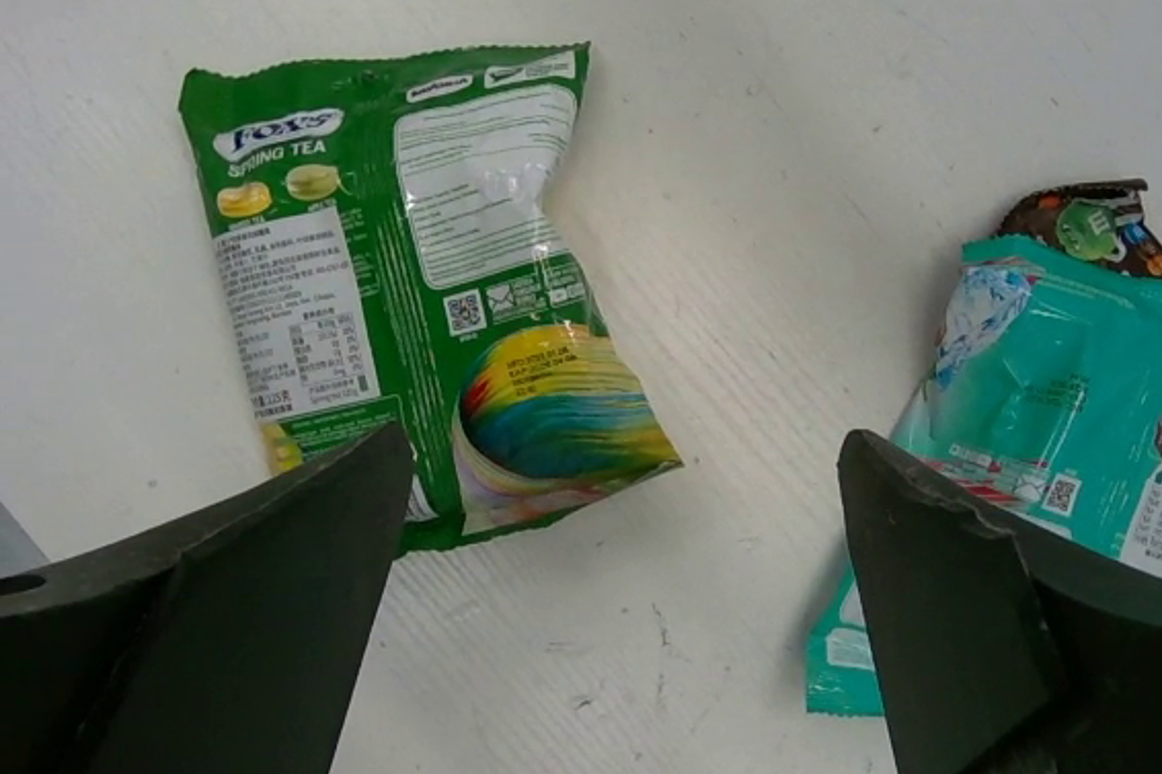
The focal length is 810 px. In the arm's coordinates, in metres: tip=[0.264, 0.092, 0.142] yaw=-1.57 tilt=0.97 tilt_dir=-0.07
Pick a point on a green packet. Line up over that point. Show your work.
Green packet: at (403, 284)
Where the gripper would land: (607, 439)
Offset right in the picture ≈ -0.062 m
Offset up in the picture ≈ 0.046 m
Picture right, in the arm's axes = (cos(yaw), sin(yaw)) = (cos(-1.57), sin(-1.57)) = (0.001, -1.000)
Picture up, in the arm's axes = (-sin(yaw), cos(yaw)) = (1.000, 0.001)
Move = offset right × picture right + offset up × picture up = -0.062 × (0.001, -1.000) + 0.046 × (1.000, 0.001) = (0.046, 0.062) m
Goal = tip + move = (0.264, 0.092) + (0.046, 0.062) = (0.310, 0.154) m
Length of the move = √(0.046² + 0.062²) = 0.077 m
Lined up already (within 0.02 m)? 0.077 ≥ 0.02, so no
